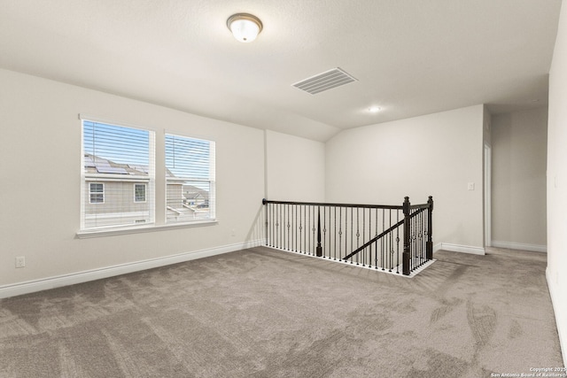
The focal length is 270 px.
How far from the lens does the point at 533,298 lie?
273 cm

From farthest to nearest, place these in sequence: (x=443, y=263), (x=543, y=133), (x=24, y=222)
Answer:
(x=543, y=133) > (x=443, y=263) > (x=24, y=222)

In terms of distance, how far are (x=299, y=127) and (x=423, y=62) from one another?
299 cm

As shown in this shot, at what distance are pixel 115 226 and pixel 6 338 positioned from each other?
1759 millimetres

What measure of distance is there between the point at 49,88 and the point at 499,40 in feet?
16.0

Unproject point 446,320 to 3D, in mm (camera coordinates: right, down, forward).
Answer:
(1384, 1118, 2295)

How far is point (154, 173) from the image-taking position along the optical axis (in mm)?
4059

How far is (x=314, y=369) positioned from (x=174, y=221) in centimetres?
330

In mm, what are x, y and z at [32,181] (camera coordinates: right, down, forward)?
(-2829, -80, 3053)

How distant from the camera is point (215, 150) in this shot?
189 inches

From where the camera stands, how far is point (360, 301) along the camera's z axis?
2.71m

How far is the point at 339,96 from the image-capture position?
4.22 meters

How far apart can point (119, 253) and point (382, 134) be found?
208 inches

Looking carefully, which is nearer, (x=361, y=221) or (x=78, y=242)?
(x=78, y=242)

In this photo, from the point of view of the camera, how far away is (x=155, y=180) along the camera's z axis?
4062 millimetres

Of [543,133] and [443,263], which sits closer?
[443,263]

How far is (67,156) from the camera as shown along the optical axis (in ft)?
10.8

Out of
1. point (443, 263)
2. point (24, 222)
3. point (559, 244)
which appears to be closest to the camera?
point (559, 244)

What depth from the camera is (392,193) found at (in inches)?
226

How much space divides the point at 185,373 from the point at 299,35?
2830mm

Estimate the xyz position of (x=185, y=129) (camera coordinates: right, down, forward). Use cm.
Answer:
(-159, -97, 441)

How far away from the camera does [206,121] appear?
4.69m

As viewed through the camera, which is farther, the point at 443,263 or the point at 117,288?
the point at 443,263
